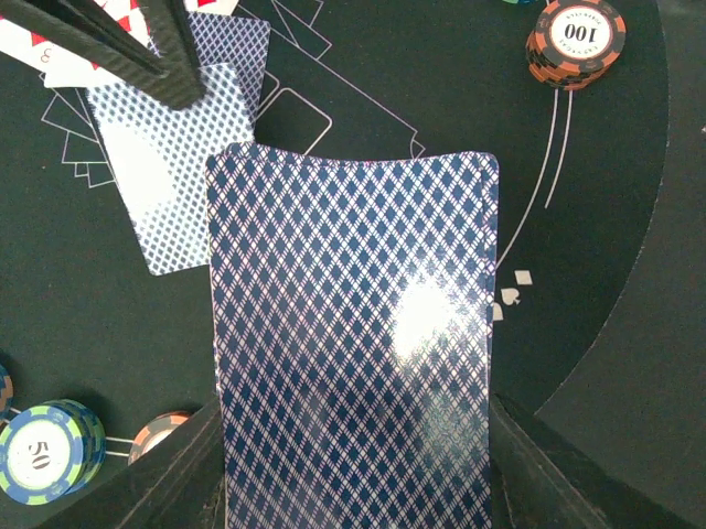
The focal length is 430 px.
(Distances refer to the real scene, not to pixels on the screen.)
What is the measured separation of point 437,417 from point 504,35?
0.206 m

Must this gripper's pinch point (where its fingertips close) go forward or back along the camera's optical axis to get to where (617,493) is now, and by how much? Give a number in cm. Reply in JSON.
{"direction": "back", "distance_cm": 4.1}

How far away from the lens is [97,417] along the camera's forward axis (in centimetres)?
19.8

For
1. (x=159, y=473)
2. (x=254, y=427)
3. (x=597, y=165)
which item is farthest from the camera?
(x=597, y=165)

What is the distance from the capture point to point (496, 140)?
207 mm

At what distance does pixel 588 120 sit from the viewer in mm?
206

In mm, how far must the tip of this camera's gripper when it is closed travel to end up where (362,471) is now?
14

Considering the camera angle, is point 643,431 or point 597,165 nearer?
point 643,431

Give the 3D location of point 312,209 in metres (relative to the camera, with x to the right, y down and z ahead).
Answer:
(-0.007, -0.011, 0.085)

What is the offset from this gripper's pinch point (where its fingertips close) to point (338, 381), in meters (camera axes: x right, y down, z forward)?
(-0.005, -0.011, -0.012)

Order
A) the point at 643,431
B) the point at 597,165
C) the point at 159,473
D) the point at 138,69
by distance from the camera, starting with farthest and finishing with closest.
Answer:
the point at 597,165
the point at 643,431
the point at 138,69
the point at 159,473

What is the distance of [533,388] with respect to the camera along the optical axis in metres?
0.187

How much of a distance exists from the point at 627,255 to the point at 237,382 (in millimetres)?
187

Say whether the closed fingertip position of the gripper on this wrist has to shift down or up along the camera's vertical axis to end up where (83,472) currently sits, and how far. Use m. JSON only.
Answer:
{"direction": "down", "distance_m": 0.055}

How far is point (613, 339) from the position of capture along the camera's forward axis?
0.620 ft

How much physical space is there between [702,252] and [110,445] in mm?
283

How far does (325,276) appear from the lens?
8.4 centimetres

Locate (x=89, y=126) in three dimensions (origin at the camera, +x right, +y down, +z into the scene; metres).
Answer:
(-0.136, -0.074, 0.225)

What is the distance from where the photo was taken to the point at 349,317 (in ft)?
0.277

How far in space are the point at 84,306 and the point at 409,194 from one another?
0.621 ft

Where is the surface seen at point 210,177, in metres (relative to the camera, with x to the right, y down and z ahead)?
(-0.027, -0.017, 0.083)

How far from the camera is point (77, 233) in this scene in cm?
21.5

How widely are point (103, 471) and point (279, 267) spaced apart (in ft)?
0.573

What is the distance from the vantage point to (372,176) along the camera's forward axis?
0.086 metres

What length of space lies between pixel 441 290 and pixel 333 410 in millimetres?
31

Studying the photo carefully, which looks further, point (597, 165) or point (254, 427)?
point (597, 165)

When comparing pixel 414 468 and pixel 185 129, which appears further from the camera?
pixel 185 129
